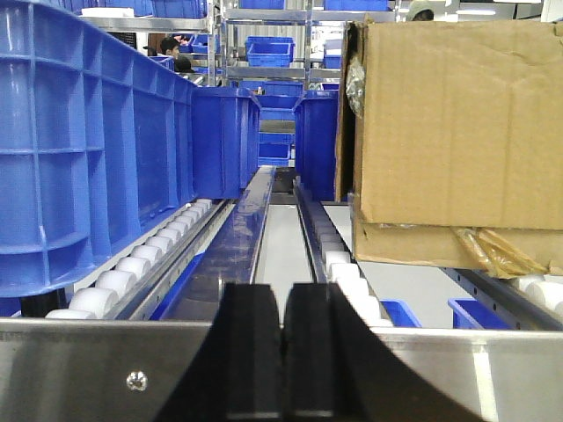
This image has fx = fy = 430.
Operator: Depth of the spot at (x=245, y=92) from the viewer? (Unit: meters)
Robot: 0.673 m
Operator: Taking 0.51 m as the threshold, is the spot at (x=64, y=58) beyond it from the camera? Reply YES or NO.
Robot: NO
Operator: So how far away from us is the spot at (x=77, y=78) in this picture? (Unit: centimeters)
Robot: 27.1 cm
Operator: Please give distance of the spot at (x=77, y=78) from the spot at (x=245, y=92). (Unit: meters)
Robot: 0.418 m
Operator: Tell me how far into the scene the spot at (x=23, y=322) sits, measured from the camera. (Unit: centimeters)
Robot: 17.2 cm
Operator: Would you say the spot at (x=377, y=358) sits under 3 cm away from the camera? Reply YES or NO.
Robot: NO
